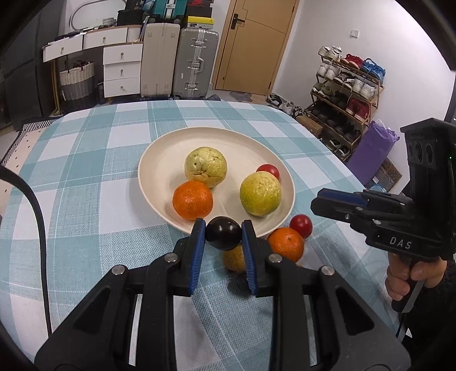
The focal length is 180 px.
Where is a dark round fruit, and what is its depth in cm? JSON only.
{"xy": [223, 233], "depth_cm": 11.3}
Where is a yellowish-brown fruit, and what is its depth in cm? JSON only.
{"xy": [234, 258], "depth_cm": 13.9}
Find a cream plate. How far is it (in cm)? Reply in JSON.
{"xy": [160, 159], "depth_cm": 22.7}
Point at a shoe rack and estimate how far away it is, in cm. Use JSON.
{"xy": [347, 94], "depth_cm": 121.8}
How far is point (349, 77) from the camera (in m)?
1.079
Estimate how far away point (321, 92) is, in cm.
138.0
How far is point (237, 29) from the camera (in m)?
1.542
